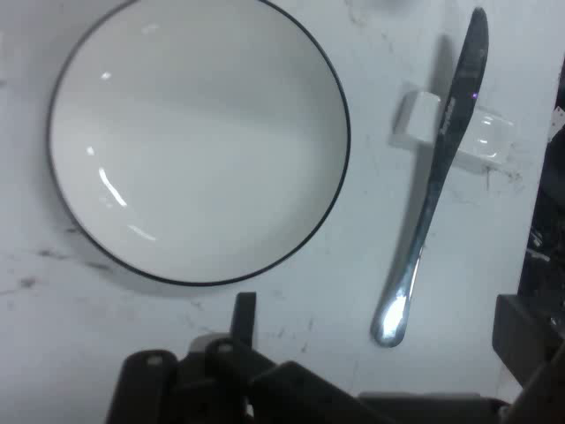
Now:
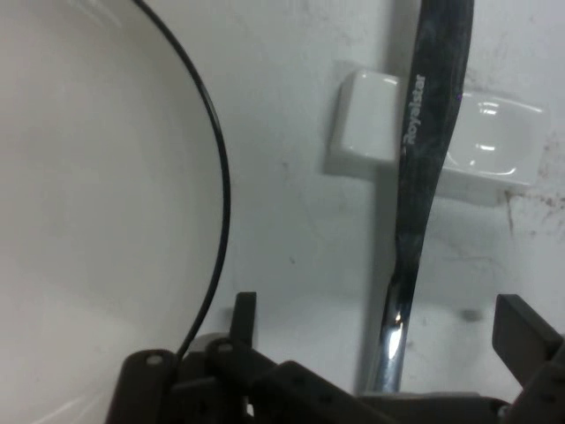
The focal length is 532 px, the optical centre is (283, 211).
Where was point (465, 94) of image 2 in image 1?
[475, 111]
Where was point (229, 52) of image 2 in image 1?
[347, 70]
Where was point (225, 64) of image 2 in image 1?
[343, 76]
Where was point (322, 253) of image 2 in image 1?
[383, 190]
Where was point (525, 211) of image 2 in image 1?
[496, 179]
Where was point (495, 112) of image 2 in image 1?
[490, 123]
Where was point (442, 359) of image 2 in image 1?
[441, 256]
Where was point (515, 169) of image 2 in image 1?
[495, 154]
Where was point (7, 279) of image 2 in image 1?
[212, 184]
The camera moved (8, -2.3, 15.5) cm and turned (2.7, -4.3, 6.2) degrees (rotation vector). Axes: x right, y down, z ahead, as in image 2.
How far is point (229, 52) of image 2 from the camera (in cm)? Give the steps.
Same point in image 1: (347, 70)
Lens distortion: small
Without the rotation = (347, 70) rotated by (-2.7, 4.3, -6.2) degrees = (373, 87)
Shift in x = 373 - 229 = 144 px
Pixels from centre = 373 - 283 = 90 px
Depth = (focal length * move right - pixels from centre * move ahead) / shift = (532 * 8 - 90 * 15.5) / 144 = (4256 - 1395) / 144 = 2861 / 144 = 19.9 cm
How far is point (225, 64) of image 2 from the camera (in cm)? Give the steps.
Same point in image 1: (343, 76)
Lens distortion: small
Without the rotation = (343, 76) rotated by (-2.7, 4.3, -6.2) degrees = (369, 93)
Shift in x = 369 - 225 = 144 px
Pixels from centre = 369 - 283 = 86 px
Depth = (focal length * move right - pixels from centre * move ahead) / shift = (532 * 8 - 86 * 15.5) / 144 = (4256 - 1333) / 144 = 2923 / 144 = 20.3 cm
